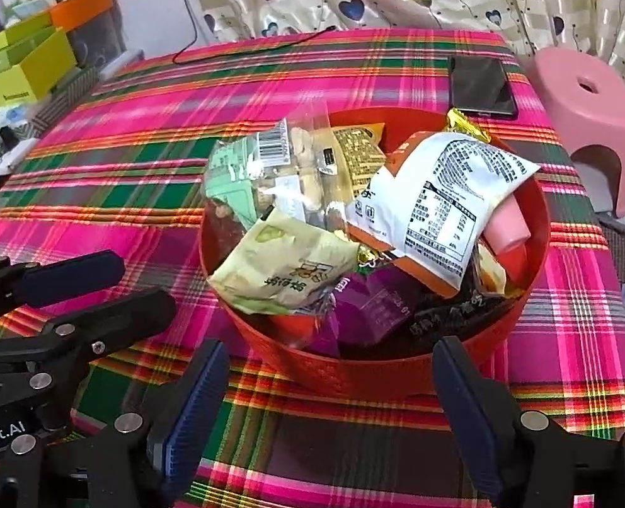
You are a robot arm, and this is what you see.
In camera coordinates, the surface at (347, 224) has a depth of 21.4 cm.
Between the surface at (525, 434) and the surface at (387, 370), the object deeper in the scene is the surface at (387, 370).
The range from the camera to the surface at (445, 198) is 17.1 cm.
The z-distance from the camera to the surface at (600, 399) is 16.7 cm.
